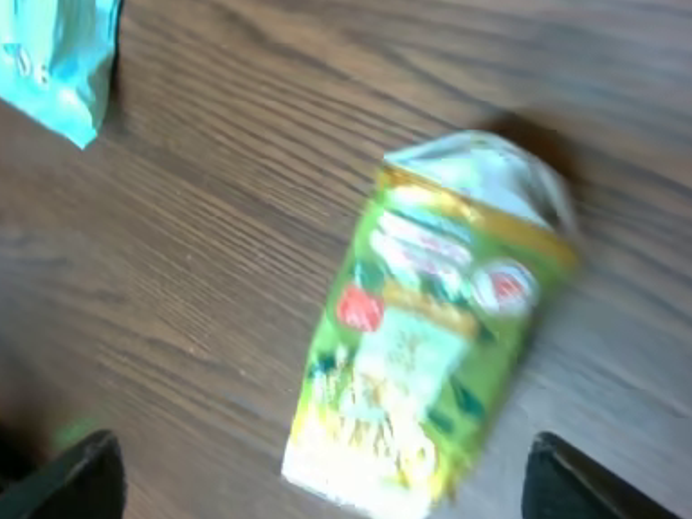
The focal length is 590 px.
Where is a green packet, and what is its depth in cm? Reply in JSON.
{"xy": [460, 258], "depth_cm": 14.3}
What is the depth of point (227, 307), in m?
0.271
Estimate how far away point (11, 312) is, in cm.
38.8
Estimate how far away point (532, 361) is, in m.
0.198
